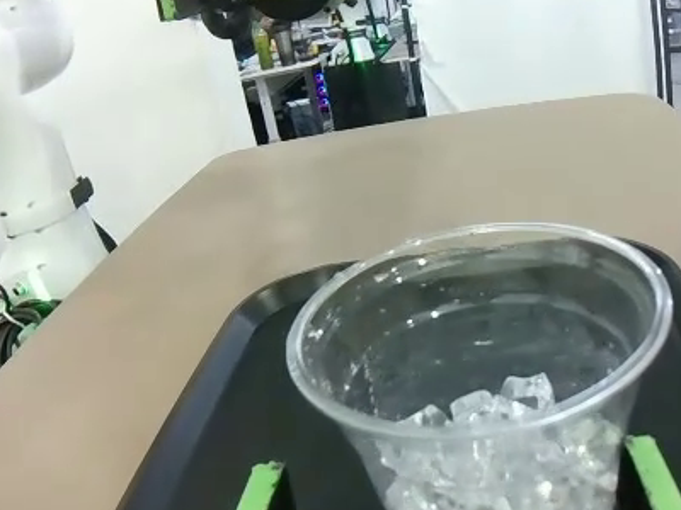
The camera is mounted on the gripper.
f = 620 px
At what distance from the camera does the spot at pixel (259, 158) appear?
74.5 centimetres
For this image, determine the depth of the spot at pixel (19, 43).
59.7 centimetres
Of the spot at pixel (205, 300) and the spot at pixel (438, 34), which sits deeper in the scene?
The spot at pixel (438, 34)
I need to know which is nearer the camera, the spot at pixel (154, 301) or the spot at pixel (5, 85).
The spot at pixel (154, 301)
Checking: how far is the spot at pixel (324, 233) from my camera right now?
48.5 centimetres
